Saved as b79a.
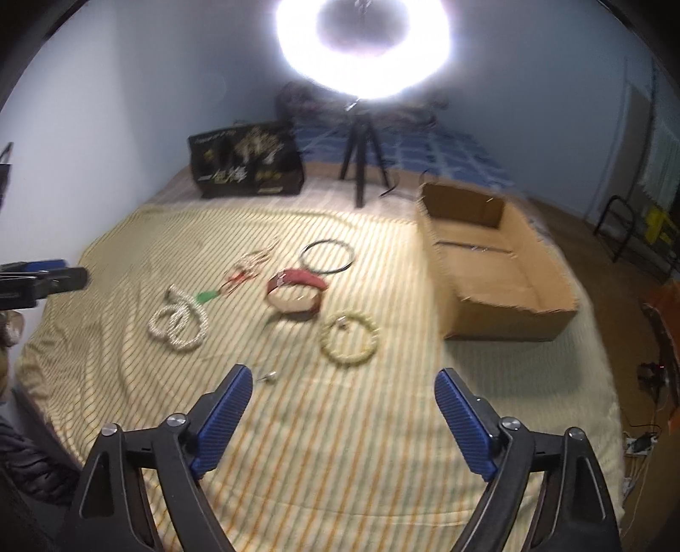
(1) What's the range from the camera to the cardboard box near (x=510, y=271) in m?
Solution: 0.322 meters
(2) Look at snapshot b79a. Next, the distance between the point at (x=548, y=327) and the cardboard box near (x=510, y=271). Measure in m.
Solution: 0.127 meters
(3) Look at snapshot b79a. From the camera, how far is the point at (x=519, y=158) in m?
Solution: 1.269 meters
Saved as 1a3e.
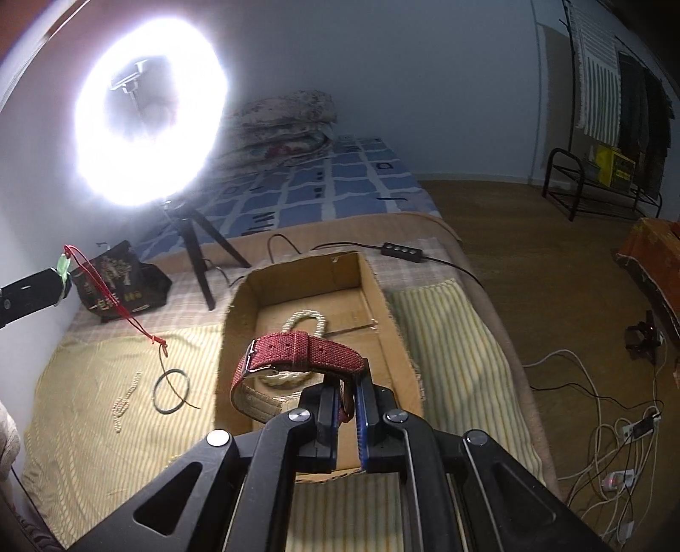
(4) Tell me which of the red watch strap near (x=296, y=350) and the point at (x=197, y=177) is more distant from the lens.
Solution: the point at (x=197, y=177)
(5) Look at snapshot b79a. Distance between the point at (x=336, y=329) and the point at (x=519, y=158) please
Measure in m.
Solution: 1.822 meters
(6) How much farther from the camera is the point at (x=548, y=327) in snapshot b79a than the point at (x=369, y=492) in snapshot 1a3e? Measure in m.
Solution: 0.030 meters
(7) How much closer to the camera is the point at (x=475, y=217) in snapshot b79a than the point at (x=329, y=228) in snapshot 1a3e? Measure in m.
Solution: 0.120 meters
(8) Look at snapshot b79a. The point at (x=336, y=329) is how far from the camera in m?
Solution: 0.265 meters
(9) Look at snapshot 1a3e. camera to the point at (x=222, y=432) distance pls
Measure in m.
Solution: 0.067 meters
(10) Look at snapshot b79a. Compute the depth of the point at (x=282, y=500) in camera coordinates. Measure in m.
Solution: 0.152 meters
